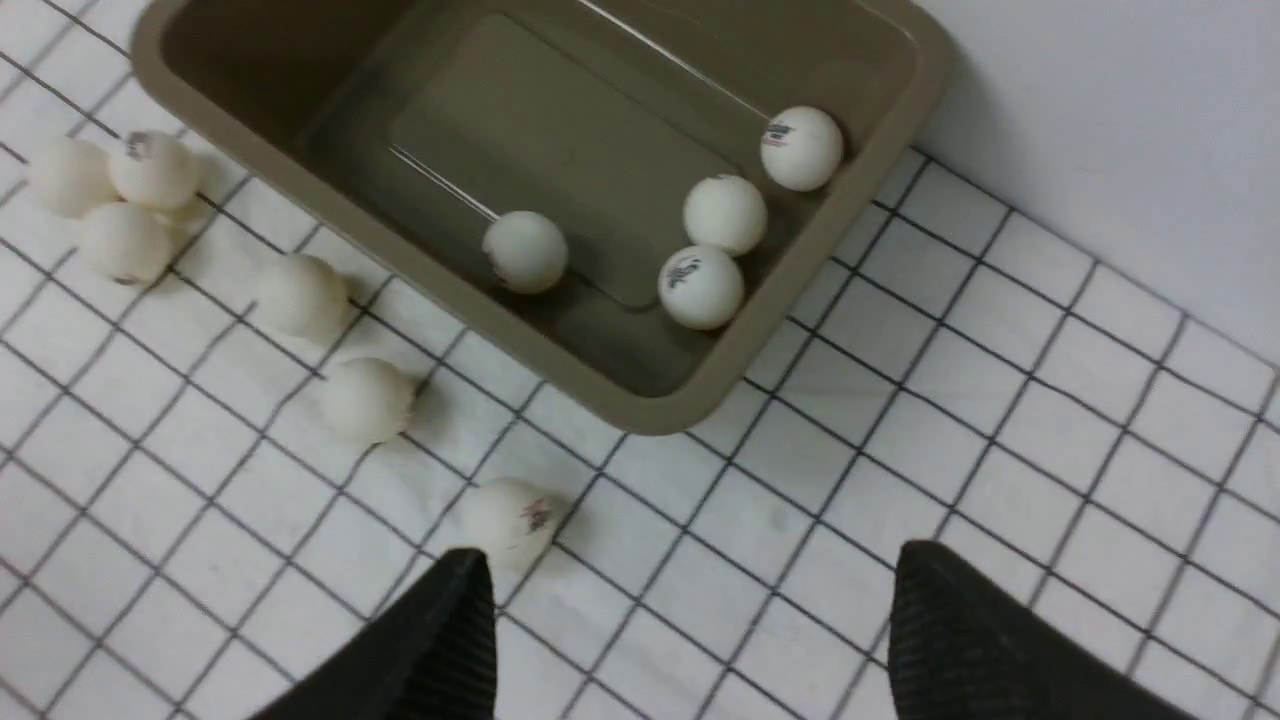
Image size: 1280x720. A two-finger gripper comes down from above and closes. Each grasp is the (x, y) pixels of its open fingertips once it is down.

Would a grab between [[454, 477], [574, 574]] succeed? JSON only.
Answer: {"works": true}

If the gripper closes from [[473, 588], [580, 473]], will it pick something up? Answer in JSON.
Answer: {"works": false, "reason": "blocked"}

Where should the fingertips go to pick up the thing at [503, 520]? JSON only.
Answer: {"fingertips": [[460, 470], [569, 579]]}

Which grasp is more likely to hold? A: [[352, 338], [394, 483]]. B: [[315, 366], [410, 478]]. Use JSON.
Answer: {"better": "B", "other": "blocked"}

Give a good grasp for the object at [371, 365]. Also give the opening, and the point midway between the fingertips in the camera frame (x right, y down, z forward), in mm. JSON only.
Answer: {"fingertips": [[324, 359], [438, 450]], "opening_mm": 73, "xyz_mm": [-133, 13, 433]}

